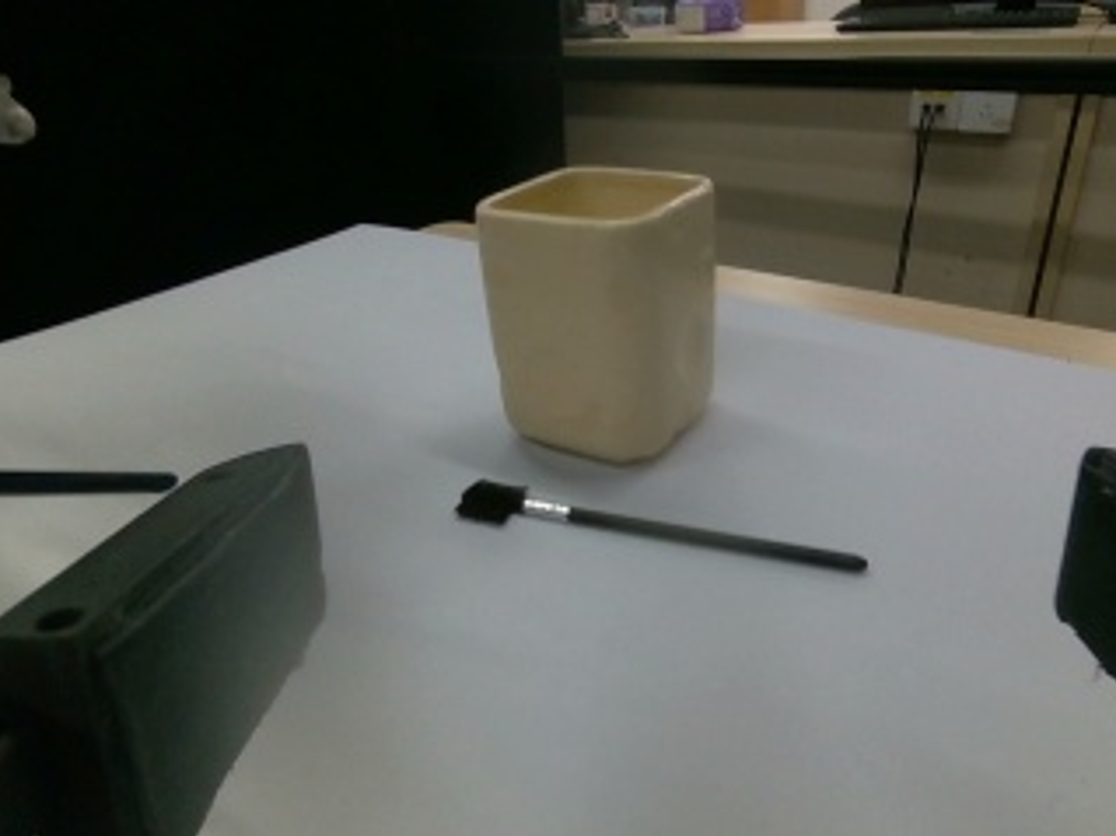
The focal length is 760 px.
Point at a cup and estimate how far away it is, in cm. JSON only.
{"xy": [599, 306], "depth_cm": 29.2}
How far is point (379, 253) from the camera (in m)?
0.63
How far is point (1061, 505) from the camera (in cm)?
29.6
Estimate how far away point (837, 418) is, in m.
0.36
